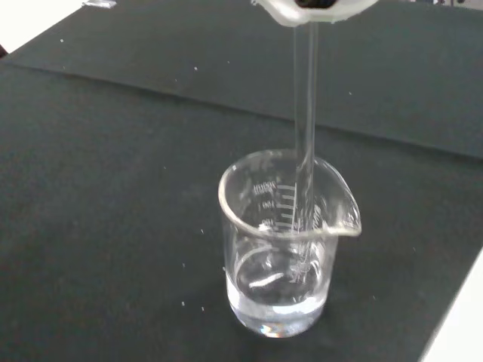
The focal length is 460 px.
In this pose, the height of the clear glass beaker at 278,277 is 9.5 centimetres.
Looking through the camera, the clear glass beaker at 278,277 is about 26.7 centimetres away.
